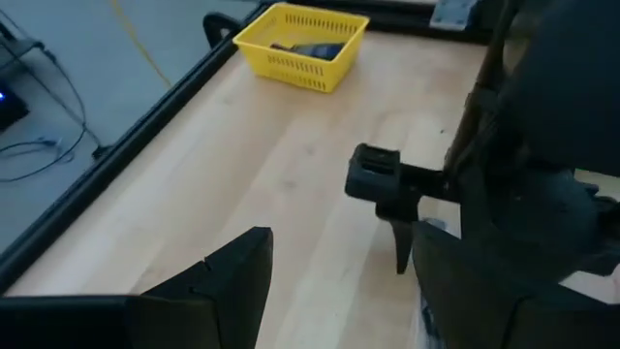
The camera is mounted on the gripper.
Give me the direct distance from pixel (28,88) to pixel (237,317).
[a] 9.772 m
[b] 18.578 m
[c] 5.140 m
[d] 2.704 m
[d]
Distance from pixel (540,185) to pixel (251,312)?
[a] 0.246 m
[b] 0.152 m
[b]
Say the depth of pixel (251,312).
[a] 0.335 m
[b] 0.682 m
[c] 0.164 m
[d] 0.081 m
[d]
